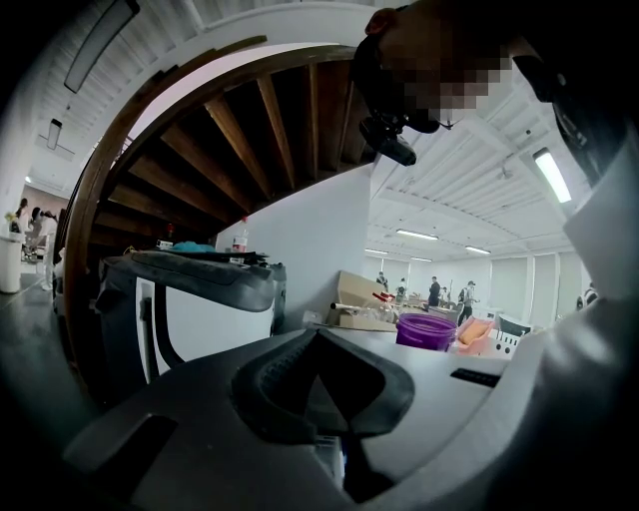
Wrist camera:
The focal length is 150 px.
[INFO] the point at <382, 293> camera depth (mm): 979
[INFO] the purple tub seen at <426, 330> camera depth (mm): 276
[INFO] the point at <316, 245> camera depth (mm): 1611
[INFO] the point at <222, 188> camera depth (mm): 1028
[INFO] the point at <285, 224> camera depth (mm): 1599
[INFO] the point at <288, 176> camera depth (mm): 1301
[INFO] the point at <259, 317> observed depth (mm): 408
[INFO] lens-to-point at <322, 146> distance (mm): 1215
